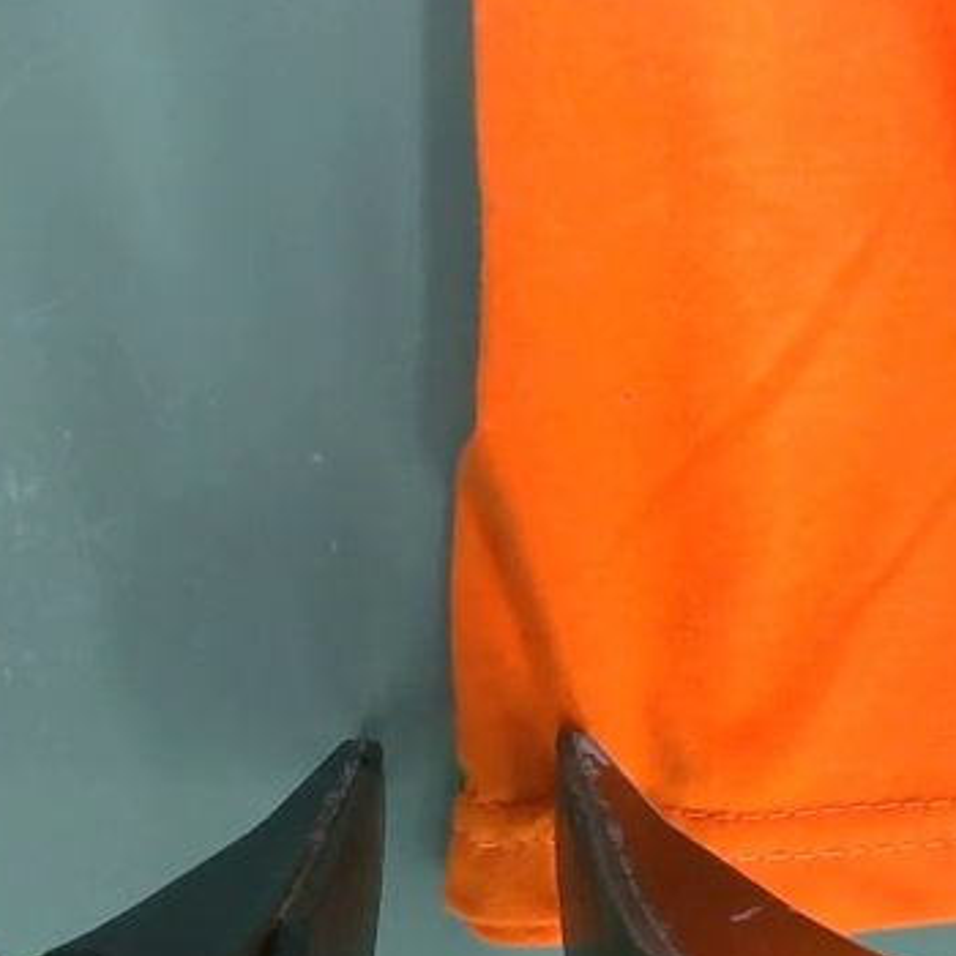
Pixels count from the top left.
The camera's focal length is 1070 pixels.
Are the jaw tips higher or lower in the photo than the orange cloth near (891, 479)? lower
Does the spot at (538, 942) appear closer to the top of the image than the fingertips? no
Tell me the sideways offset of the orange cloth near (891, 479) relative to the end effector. 5.7 centimetres to the right
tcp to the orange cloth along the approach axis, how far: 2.6 centimetres
